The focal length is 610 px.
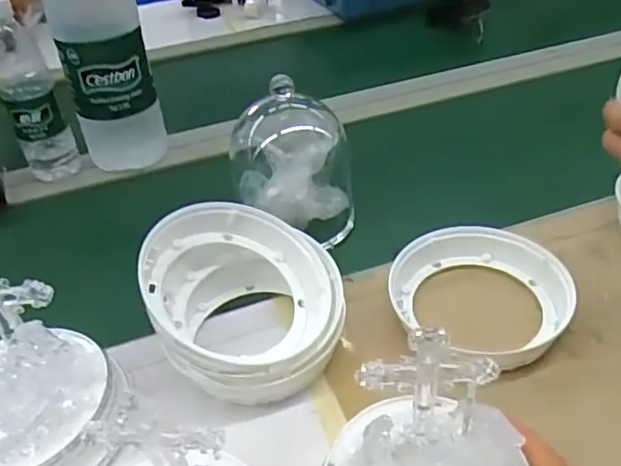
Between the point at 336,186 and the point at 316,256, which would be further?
the point at 336,186

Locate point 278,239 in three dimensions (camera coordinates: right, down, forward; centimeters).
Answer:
(-2.9, 0.5, 54.2)

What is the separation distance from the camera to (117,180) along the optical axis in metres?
0.769

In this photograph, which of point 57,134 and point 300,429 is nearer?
point 300,429

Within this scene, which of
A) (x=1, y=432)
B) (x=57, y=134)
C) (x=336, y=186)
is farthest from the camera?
(x=57, y=134)

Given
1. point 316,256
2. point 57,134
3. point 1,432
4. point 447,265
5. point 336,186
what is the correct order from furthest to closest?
point 57,134, point 336,186, point 447,265, point 316,256, point 1,432

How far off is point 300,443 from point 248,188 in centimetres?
29.6

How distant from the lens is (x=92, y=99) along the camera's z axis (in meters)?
0.709

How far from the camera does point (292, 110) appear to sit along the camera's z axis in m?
0.617

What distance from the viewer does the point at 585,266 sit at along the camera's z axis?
58.8cm

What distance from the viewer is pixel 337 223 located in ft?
2.180

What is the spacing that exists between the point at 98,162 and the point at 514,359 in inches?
22.13

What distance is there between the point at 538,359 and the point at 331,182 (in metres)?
0.272

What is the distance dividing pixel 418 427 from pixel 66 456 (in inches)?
9.83

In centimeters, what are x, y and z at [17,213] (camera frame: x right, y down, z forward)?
(-34.9, -2.3, 72.3)

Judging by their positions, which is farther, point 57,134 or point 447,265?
point 57,134

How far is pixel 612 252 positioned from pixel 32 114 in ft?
2.142

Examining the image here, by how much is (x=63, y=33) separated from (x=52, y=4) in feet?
0.107

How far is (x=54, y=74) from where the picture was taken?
0.721 m

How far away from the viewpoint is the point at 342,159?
25.35 inches

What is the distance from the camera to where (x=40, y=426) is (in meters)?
0.446

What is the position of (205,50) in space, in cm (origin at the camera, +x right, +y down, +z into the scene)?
(-14.3, -24.9, 82.8)

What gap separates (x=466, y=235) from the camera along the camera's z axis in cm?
57.8
